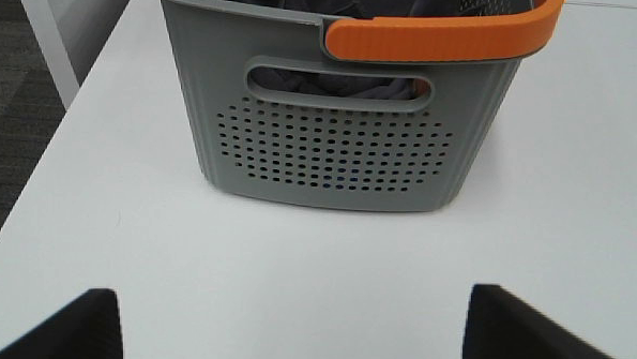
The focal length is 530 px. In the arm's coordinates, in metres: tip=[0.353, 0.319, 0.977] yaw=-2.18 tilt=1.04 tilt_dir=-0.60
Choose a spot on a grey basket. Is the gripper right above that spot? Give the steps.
Grey basket: pixel (327, 155)
Spot straight below the gripper: below the image
Gap right in the image ≈ 0.028 m
Gap up in the image ≈ 0.212 m
Image right, in the arm's axes = (cos(yaw), sin(yaw)) = (cos(-2.18), sin(-2.18)) = (-0.572, -0.820)
Image up, in the arm's axes = (-sin(yaw), cos(yaw)) = (0.820, -0.572)
Move = gap right * image right + gap up * image up = 0.028 * (-0.572, -0.820) + 0.212 * (0.820, -0.572) = (0.158, -0.144) m
Target = tip + move = (0.353, 0.319) + (0.158, -0.144) = (0.511, 0.175) m
Length of the move = sqrt(0.158^2 + (-0.144)^2) = 0.214 m
Lined up (within 0.02 m)? 0.214 >= 0.02, so no
